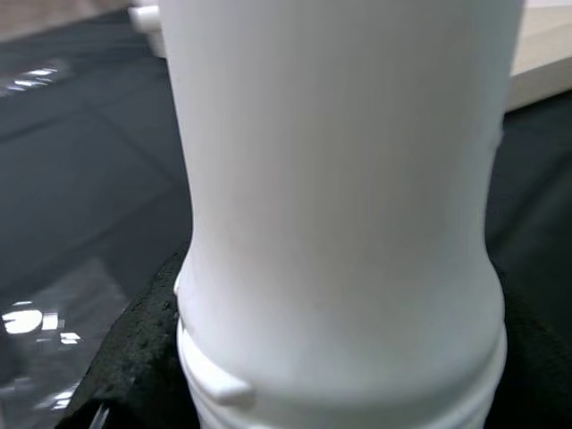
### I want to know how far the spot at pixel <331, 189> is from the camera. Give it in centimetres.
Approximately 5.4 centimetres

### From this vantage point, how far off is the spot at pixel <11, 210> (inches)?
Approximately 10.8 inches

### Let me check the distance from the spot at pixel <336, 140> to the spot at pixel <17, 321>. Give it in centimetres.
Approximately 23.2 centimetres

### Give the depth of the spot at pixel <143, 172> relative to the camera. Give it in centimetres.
Approximately 28.8 centimetres

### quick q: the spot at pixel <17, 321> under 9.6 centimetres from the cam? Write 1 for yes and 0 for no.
0

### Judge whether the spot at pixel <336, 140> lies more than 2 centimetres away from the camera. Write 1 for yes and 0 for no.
1

